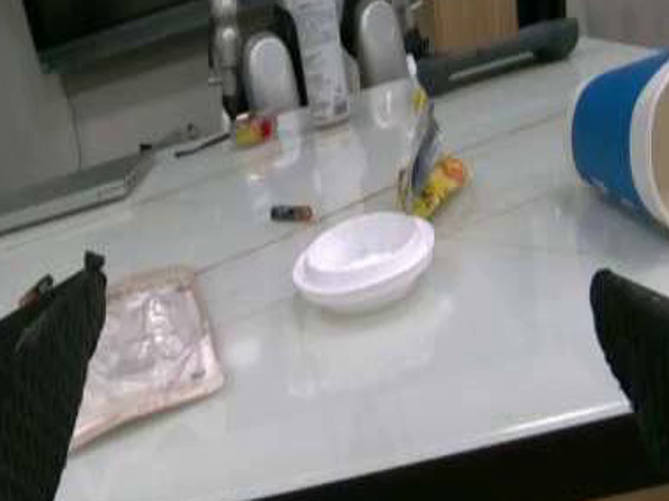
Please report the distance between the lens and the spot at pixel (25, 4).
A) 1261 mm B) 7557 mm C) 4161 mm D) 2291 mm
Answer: D
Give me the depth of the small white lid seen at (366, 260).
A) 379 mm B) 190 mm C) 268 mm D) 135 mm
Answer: A
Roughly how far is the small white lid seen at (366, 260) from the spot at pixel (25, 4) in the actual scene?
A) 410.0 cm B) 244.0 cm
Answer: B
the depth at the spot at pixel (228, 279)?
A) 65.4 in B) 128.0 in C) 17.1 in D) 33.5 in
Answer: C
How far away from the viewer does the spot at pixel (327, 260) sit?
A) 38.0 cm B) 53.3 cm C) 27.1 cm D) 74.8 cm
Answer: A
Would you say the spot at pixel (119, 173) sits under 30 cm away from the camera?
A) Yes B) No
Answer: B
